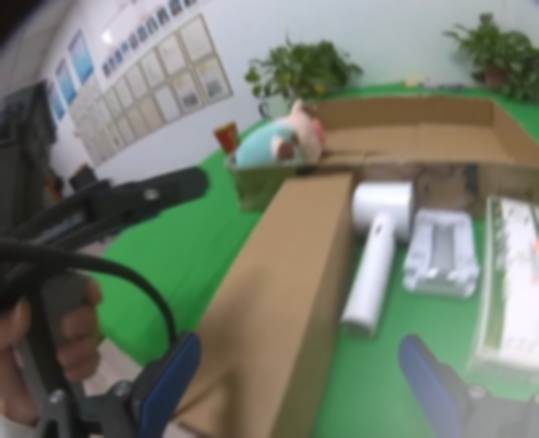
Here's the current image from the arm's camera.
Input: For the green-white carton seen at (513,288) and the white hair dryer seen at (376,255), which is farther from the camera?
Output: the white hair dryer
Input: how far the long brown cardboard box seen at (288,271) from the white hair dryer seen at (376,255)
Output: 7.6 cm
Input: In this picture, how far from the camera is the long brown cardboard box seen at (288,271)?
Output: 17.7 cm
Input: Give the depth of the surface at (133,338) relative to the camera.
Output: 26.2 cm
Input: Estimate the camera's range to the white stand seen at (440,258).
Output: 18.4 cm
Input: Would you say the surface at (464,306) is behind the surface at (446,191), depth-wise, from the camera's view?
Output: no
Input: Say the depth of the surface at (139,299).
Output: 32.1 cm
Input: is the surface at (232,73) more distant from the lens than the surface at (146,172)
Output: no
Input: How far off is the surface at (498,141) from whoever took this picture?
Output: 33.7 cm
